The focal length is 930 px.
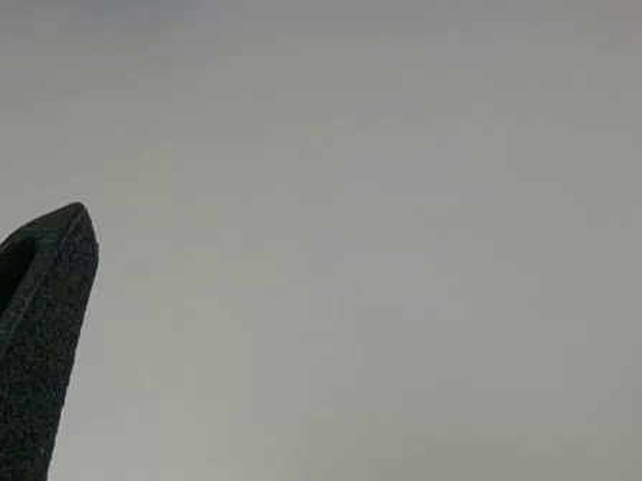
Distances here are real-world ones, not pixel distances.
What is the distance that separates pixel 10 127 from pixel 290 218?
0.144 metres

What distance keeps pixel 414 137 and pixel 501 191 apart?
5.0 centimetres

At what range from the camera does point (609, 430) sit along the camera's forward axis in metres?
0.256

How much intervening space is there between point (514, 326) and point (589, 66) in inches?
6.68

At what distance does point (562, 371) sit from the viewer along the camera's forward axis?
0.902ft

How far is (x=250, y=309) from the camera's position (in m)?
0.309

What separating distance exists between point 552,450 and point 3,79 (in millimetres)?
312

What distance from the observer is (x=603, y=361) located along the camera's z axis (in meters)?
0.276

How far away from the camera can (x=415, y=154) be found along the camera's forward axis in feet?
1.210

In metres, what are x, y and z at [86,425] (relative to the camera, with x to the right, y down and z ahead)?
(-0.068, 0.055, 0.278)

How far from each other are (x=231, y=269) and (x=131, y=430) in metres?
0.073

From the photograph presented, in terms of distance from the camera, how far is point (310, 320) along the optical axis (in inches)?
11.88

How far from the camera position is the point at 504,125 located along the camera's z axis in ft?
1.241

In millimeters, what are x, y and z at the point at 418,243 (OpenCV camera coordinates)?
(35, 1, 326)

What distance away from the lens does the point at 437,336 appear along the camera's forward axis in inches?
11.44

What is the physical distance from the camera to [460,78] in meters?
0.412

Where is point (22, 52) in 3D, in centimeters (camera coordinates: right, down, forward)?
(-14.4, -9.1, 46.4)

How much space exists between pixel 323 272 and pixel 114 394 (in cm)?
8.1
